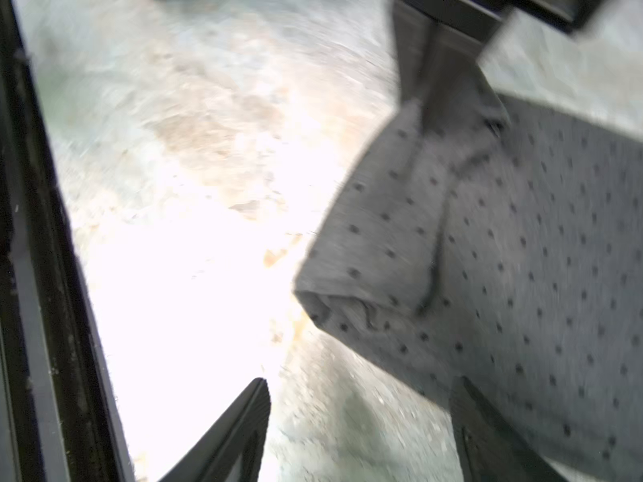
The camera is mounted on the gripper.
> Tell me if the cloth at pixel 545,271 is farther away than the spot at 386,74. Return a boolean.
false
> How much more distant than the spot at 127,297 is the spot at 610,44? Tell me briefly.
by 10.6 centimeters
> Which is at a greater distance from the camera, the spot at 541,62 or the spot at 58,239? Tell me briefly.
It would be the spot at 541,62.
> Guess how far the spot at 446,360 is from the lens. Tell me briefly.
Around 15.7 centimeters.
